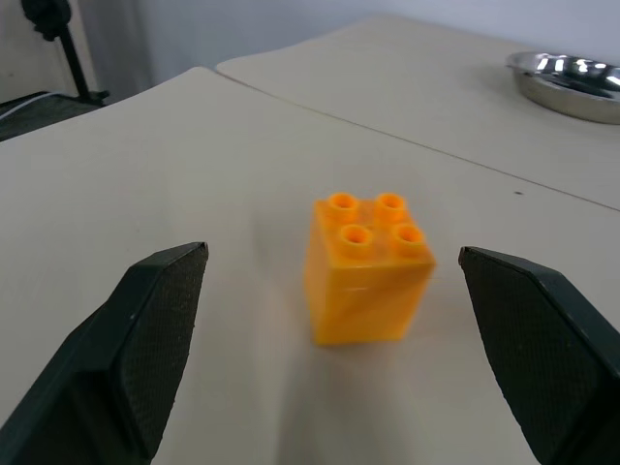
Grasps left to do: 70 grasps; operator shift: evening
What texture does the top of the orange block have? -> Four raised round studs
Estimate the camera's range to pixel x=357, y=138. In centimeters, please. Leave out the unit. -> 26.0
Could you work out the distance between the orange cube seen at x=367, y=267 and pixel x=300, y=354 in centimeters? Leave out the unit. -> 3.7
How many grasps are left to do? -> 70 grasps
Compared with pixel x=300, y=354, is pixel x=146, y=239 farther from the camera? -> yes
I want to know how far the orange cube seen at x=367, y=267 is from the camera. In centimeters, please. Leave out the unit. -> 11.6
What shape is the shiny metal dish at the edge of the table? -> The metal dish looks round.
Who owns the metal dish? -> Can't tell from the photo
